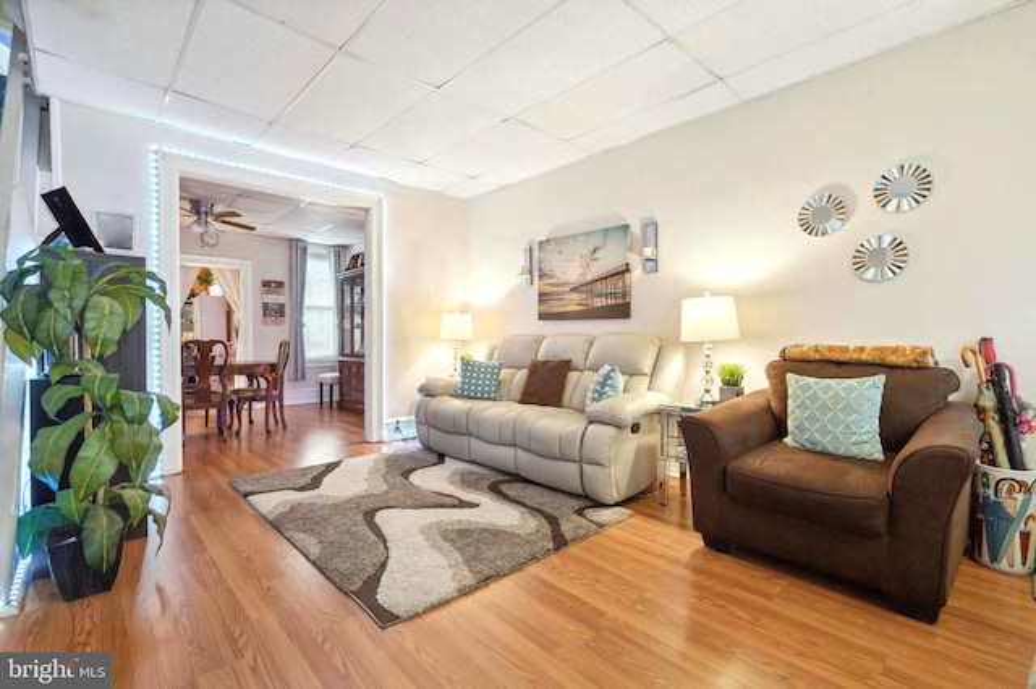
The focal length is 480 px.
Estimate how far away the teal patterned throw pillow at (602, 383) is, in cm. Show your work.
Opposite edges: (617, 367), (587, 407)
Real size ≈ 34.8 cm
Size in the image = √((617 - 587)² + (407 - 367)²) = 50 px
Distance = focal length · real size / size in the image = 480 · 34.8 / 50 = 334.1 cm
